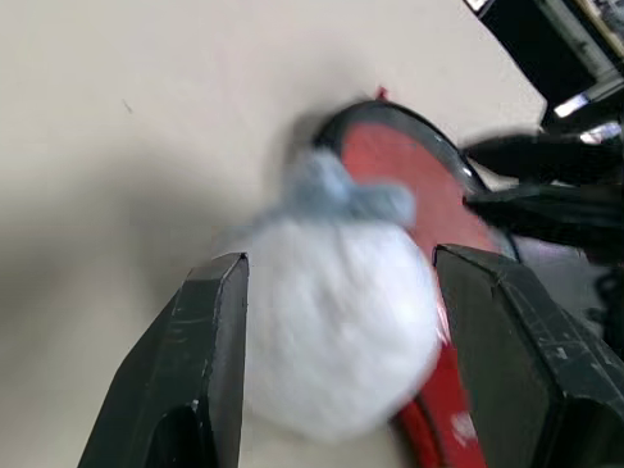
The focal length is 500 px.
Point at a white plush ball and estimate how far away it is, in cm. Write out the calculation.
Location: (342, 342)
Edges: (337, 221), (345, 438)
Size in pixels = sqrt((345 - 337)^2 + (438 - 221)^2) = 217 px
Actual size ≈ 6.6 cm
Depth = focal length * actual size / size in pixels = 500 * 6.6 / 217 = 15.2 cm
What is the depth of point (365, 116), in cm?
30.0
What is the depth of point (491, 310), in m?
0.079
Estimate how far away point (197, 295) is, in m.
0.078
